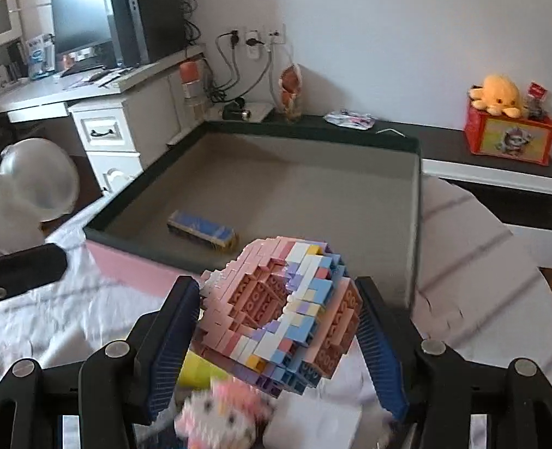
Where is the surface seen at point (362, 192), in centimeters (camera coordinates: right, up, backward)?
(9.5, 3.4, -36.0)

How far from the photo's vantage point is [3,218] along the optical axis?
0.363 feet

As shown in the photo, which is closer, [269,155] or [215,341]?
[215,341]

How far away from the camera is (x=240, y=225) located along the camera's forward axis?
13.16 inches

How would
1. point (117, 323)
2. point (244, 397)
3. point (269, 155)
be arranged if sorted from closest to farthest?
point (244, 397) → point (117, 323) → point (269, 155)

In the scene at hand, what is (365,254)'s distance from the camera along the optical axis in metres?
0.289

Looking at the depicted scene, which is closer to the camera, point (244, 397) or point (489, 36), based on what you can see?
point (244, 397)

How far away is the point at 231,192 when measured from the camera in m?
0.379

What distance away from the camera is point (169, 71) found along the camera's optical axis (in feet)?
3.631

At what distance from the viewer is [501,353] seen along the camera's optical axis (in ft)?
0.636

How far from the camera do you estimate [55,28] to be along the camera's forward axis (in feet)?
4.018

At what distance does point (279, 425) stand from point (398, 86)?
1.238 metres

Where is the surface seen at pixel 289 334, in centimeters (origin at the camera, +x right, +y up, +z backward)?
(0.4, -2.8, -8.4)

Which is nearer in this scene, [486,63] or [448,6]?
[448,6]

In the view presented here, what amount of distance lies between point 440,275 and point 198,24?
1374 millimetres

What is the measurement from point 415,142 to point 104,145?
1078 millimetres

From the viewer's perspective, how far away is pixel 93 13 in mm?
1130

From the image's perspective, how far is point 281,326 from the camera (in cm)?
8.7

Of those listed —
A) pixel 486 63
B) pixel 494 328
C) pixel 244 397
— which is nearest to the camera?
pixel 244 397

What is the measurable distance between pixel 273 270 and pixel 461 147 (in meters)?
1.164

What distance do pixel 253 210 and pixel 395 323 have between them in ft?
0.909

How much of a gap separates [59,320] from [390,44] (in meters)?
1.238

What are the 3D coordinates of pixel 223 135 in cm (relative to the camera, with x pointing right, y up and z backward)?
(-6.8, 11.5, -42.2)
